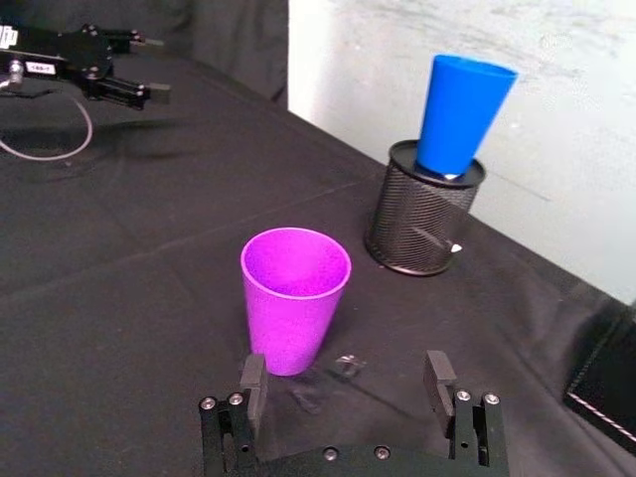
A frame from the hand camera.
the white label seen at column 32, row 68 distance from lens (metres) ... 0.357
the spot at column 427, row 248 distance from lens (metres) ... 0.345
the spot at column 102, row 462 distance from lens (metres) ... 0.203
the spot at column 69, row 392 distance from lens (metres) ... 0.229
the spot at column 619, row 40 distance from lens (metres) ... 0.524
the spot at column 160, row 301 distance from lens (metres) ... 0.294
